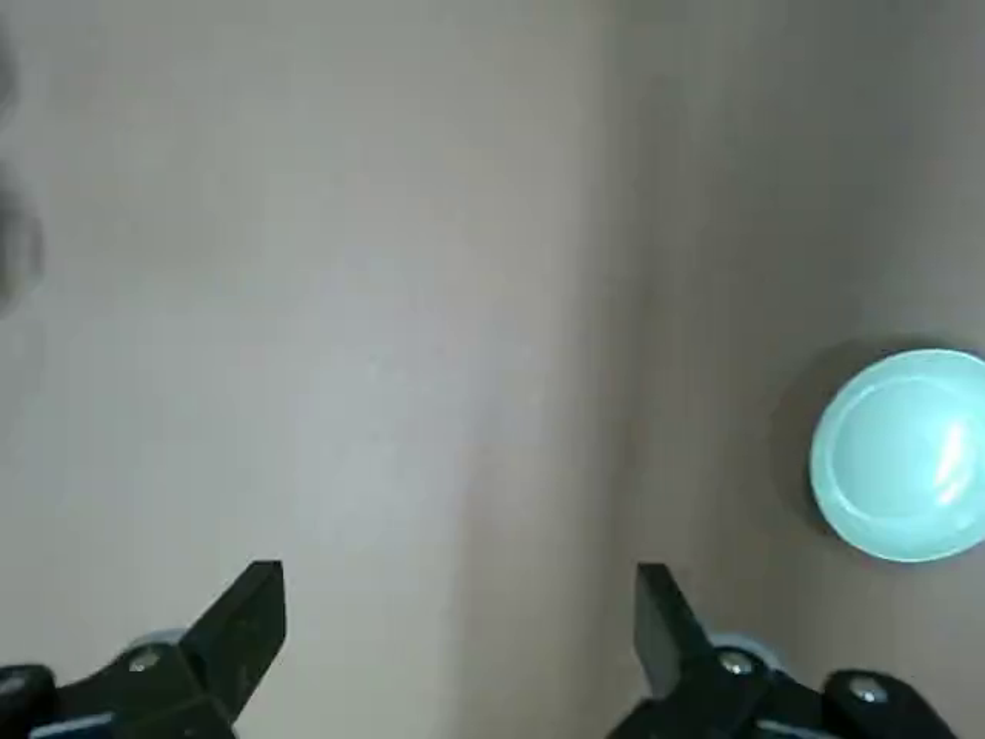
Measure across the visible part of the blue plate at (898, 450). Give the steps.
Real size: about 19.2 cm
Edge pixels: (897, 354), (897, 561)
Size in pixels = 561 - 354 = 207 px
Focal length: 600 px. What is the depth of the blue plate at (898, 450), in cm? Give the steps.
Distance = focal length * real size / size in pixels = 600 * 19.2 / 207 = 55.7 cm
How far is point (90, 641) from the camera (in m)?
0.610
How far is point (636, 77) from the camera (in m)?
0.512
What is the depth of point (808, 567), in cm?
58.3
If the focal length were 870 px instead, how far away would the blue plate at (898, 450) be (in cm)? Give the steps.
Distance = focal length * real size / size in pixels = 870 * 19.2 / 207 = 80.7 cm
